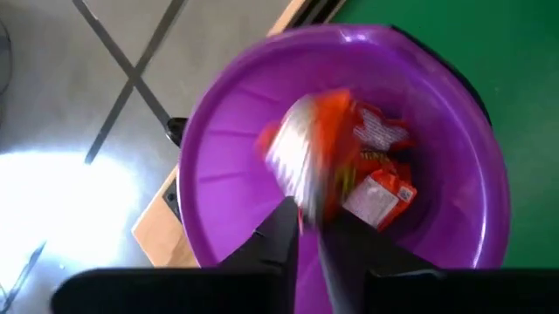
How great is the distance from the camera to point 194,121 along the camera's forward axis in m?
0.168

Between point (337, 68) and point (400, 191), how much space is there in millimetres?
92

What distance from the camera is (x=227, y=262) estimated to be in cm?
6.1

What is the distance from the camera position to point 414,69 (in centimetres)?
11.3

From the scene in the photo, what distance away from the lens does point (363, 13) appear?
0.248 m

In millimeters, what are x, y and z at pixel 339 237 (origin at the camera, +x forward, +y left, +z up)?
(79, -16, -22)

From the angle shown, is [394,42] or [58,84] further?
[58,84]

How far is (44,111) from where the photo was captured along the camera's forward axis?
2.116m

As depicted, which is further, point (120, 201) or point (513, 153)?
point (120, 201)

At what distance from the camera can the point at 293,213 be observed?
8.9cm

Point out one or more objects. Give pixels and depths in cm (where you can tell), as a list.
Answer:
- purple bowl [228, 131]: 18.8 cm
- orange-wrapped candy [314, 157]

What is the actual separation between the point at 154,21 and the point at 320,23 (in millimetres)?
1555

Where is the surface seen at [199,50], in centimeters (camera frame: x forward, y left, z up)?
(137.3, 40.2, 53.6)

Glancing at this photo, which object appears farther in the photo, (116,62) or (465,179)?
(116,62)

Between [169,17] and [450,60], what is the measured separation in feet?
5.133

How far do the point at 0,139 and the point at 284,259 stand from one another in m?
3.493

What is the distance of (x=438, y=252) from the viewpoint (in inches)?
5.94

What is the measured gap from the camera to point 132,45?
159.3 centimetres
